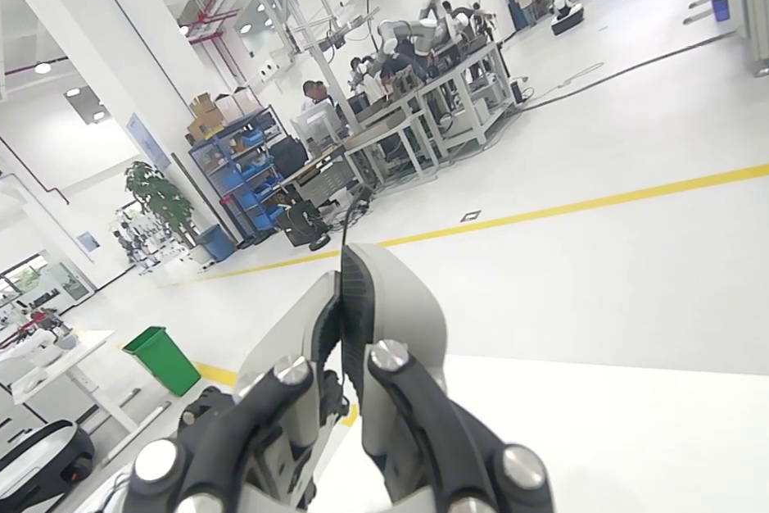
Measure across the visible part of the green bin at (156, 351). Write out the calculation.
Actual span ~ 50.0 cm
Edges: (139, 334), (194, 385)
Span in pixels = sqrt((194 - 139)**2 + (385 - 334)**2) = 75 px
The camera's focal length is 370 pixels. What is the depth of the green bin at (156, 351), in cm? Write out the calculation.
Distance from the camera = focal length * actual span / span in pixels = 370 * 50.0 / 75 = 246.7 cm
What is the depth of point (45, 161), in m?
6.749
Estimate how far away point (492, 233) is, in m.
2.224
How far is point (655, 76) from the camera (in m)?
2.892
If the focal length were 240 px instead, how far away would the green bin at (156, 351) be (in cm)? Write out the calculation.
Distance from the camera = focal length * actual span / span in pixels = 240 * 50.0 / 75 = 160.0 cm
